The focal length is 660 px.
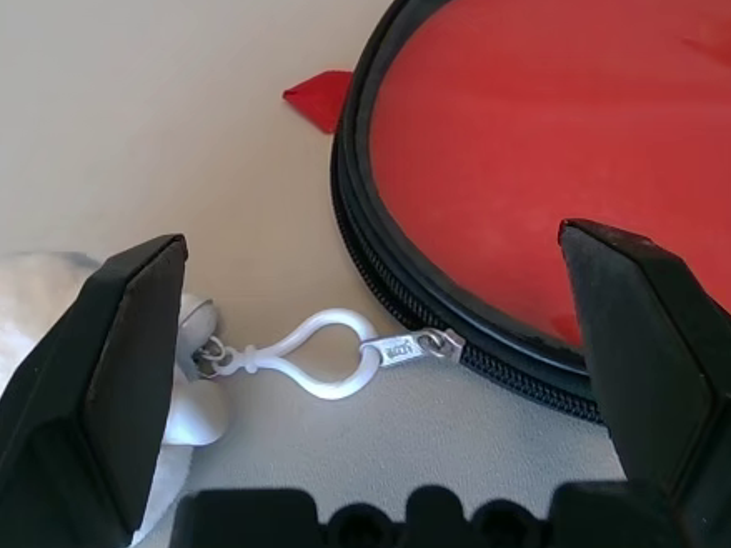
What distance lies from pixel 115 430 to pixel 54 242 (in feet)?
0.518

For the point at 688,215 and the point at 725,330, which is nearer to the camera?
the point at 725,330

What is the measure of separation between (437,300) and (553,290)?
3.3cm

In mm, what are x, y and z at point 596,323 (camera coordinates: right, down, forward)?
(39, 8, 115)

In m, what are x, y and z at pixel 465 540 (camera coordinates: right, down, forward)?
(0.009, 0.024, 0.063)

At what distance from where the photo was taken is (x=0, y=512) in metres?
0.068

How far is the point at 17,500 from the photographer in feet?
0.234

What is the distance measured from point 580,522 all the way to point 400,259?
0.134 metres

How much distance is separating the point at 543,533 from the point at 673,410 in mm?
35

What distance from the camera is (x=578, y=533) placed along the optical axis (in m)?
0.063

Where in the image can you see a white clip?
(318,352)

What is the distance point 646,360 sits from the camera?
0.098 m

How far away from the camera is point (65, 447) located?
3.09 inches

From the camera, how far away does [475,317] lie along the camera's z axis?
0.182 metres

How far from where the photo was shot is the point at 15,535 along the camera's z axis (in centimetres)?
7.1

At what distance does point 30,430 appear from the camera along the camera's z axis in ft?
0.247

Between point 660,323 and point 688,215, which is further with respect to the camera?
point 688,215
